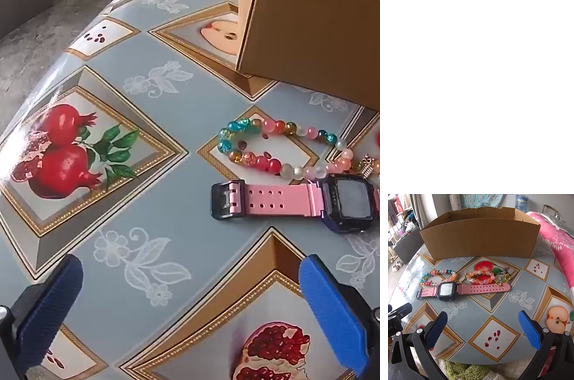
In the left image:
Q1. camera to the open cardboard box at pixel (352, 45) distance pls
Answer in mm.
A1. 157 mm

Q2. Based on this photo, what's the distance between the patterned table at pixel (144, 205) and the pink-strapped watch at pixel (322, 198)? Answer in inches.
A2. 4.6 in

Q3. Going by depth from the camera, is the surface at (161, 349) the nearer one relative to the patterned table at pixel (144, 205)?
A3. Yes

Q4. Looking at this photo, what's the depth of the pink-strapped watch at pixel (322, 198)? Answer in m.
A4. 0.160 m

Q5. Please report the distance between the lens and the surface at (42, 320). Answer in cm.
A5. 7.0 cm

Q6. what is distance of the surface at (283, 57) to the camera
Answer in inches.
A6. 7.5 in

